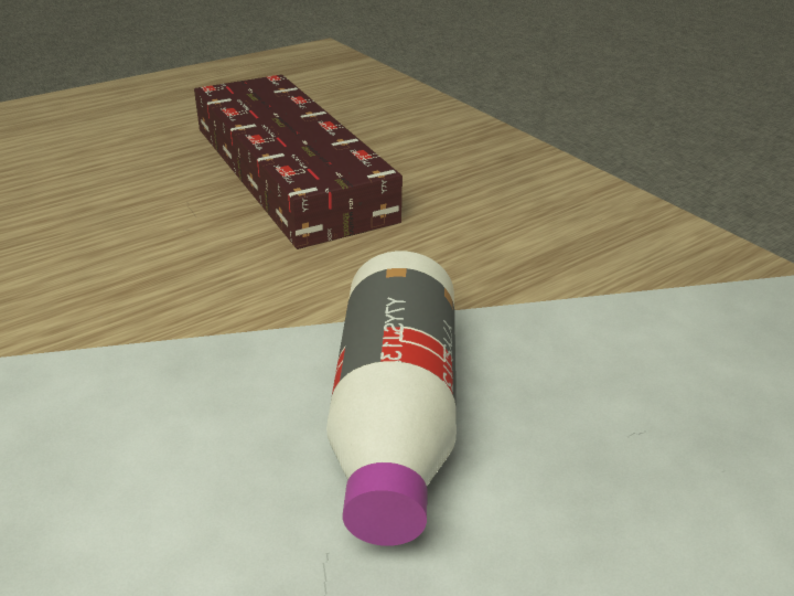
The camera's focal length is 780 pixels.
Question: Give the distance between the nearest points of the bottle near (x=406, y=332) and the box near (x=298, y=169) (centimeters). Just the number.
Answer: 9

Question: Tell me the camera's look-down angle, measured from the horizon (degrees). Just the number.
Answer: 35

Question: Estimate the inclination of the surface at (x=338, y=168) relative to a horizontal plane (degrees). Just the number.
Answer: 0

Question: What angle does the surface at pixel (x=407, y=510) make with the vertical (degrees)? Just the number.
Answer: 0

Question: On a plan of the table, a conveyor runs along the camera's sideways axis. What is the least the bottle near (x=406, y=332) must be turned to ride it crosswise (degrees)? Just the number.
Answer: 2

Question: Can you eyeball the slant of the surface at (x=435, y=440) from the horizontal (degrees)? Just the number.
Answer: 63

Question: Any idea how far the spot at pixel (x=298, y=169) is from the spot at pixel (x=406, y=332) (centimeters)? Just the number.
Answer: 20

